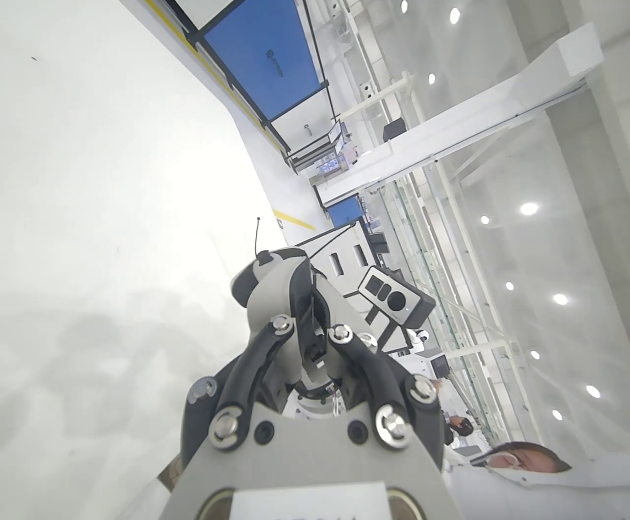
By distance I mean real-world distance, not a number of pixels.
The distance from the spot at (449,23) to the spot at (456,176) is 2.11 m.
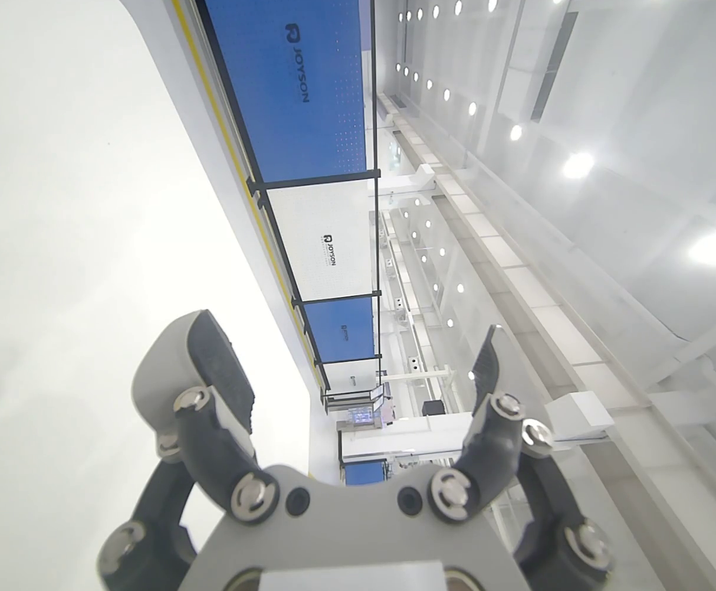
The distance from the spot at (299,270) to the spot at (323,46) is 1.59 m.
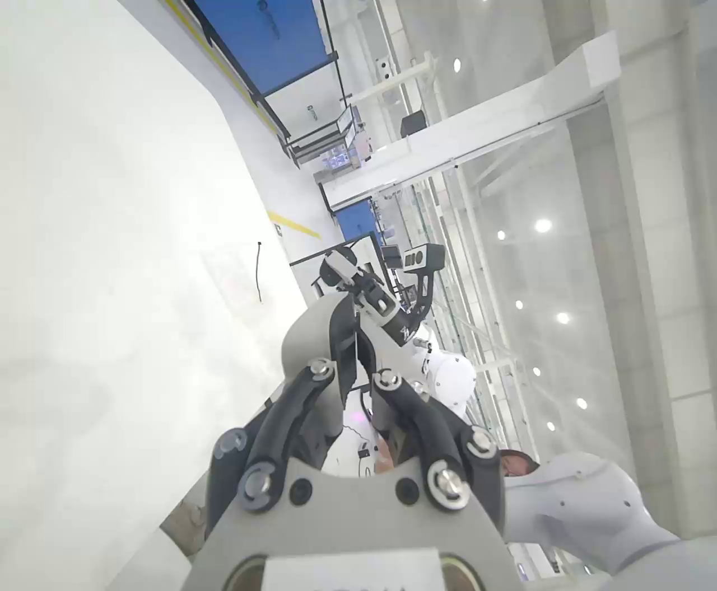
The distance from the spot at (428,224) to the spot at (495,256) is 1.35 m.
